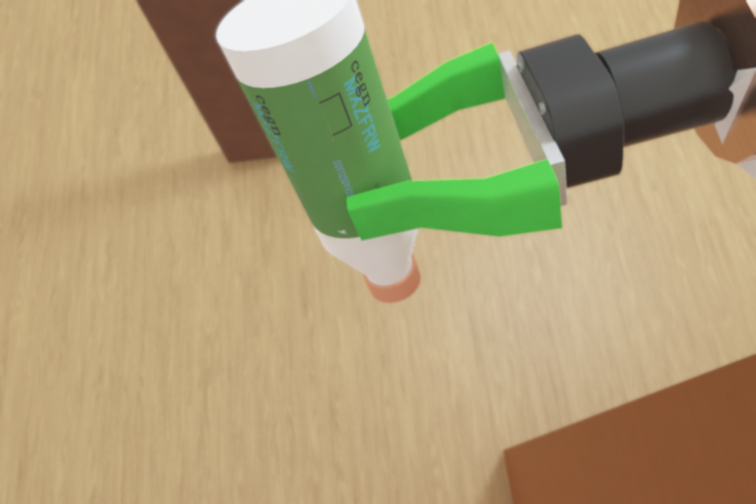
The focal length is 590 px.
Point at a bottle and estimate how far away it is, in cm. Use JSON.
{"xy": [325, 123], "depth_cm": 22.4}
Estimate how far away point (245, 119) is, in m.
1.356
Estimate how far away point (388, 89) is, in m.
1.585
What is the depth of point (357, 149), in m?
0.236
